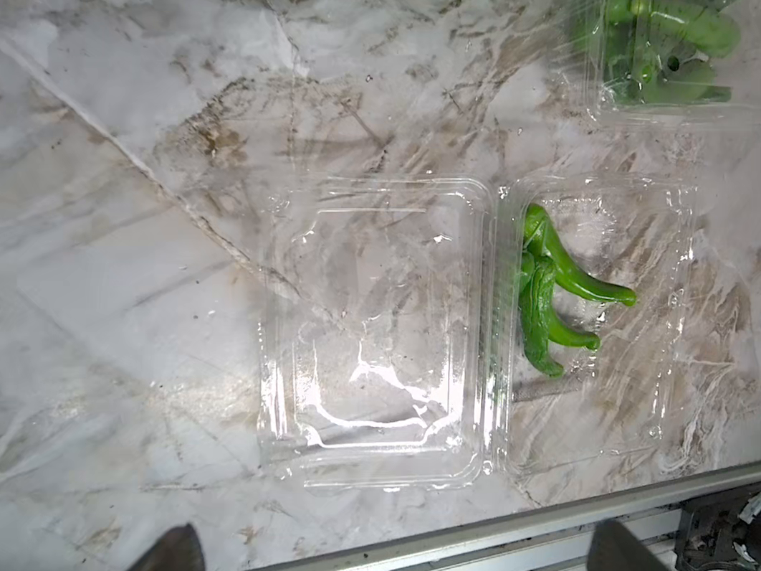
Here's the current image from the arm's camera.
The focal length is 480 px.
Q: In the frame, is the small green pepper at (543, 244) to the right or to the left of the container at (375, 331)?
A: right
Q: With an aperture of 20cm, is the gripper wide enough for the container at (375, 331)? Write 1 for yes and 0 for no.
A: 1
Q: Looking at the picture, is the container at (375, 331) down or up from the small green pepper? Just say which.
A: down
